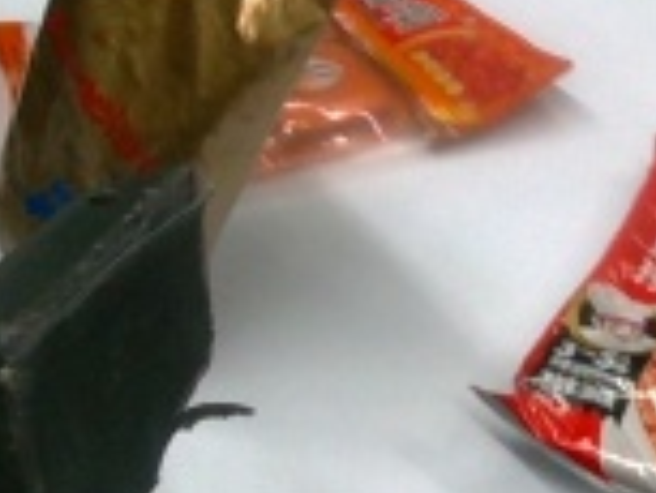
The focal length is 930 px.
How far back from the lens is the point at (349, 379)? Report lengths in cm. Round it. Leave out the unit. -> 34
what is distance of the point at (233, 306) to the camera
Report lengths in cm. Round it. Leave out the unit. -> 37
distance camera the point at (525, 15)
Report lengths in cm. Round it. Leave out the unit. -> 55
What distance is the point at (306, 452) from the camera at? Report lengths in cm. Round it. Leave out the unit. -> 32
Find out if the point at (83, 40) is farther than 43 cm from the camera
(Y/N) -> N
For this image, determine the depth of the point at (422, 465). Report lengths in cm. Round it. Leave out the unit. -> 31
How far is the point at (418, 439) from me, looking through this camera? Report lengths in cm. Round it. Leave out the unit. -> 32
